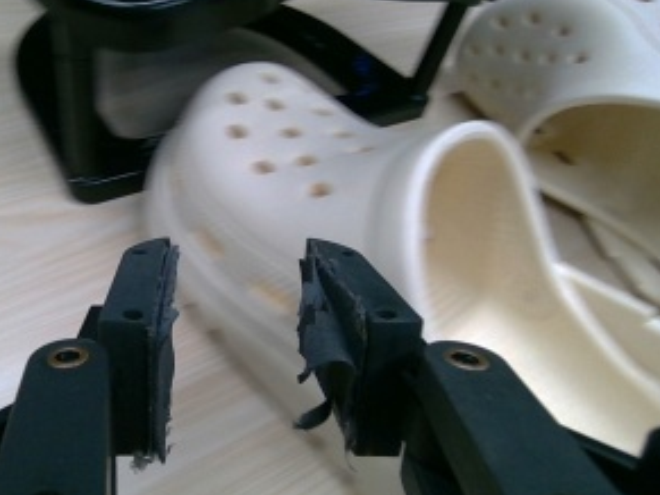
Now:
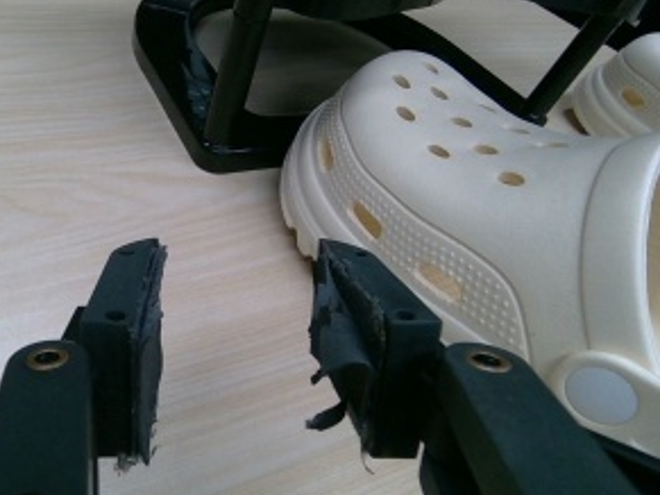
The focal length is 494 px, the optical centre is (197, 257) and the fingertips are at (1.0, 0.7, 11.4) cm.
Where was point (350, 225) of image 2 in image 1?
[197, 247]
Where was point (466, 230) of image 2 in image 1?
[282, 245]
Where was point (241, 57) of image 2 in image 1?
[73, 95]
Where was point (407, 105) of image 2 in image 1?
[237, 123]
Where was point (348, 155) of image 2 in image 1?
[186, 180]
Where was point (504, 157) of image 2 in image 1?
[318, 168]
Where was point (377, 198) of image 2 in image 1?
[213, 220]
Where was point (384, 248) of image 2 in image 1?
[225, 267]
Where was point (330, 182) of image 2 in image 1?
[178, 206]
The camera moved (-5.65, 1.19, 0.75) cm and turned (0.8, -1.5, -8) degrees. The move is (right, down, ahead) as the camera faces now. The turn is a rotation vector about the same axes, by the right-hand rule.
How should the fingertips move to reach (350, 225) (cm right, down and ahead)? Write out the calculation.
Match in image 1: (197, 247)
Lens distortion: small
With the camera's turn undone = (197, 247) rotated by (-0.8, 1.5, 8) degrees = (211, 255)
Shift in x = 211 - 350 = -139 px
Pixels from centre = 211 - 197 = 14 px
Depth = (focal length * move right - pixels from centre * move ahead) / shift = (494 * (-5.65) - 14 * 0.75) / (-139) = (-2791.1 - 10.5) / (-139) = -2801.6 / (-139) = 20.2 cm
Right of the camera = (x - centre x) * depth / focal length = (350 - 197) * 20.2 / 494 = 6.3 cm
Down from the camera = (y - centre y) * depth / focal length = (225 - 257) * 20.2 / 494 = -1.3 cm
Offset = (right, down, depth) - fingertips = (6.3, -1.3, 20.2) - (1.0, 0.7, 11.4) = (5.3, -2.0, 8.8) cm
Between the fingers? no
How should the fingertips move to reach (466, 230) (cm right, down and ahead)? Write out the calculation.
Match in image 1: (282, 245)
Lens distortion: small
With the camera's turn undone = (282, 245) rotated by (-0.8, 1.5, 8) degrees = (296, 265)
Shift in x = 296 - 466 = -170 px
Pixels from centre = 296 - 197 = 99 px
Depth = (focal length * move right - pixels from centre * move ahead) / shift = (494 * (-5.65) - 99 * 0.75) / (-170) = (-2791.1 - 74.25) / (-170) = -2865.35 / (-170) = 16.9 cm
Right of the camera = (x - centre x) * depth / focal length = (466 - 197) * 16.9 / 494 = 9.2 cm
Down from the camera = (y - centre y) * depth / focal length = (230 - 257) * 16.9 / 494 = -0.9 cm
Offset = (right, down, depth) - fingertips = (9.2, -0.9, 16.9) - (1.0, 0.7, 11.4) = (8.2, -1.6, 5.5) cm
Between the fingers? no
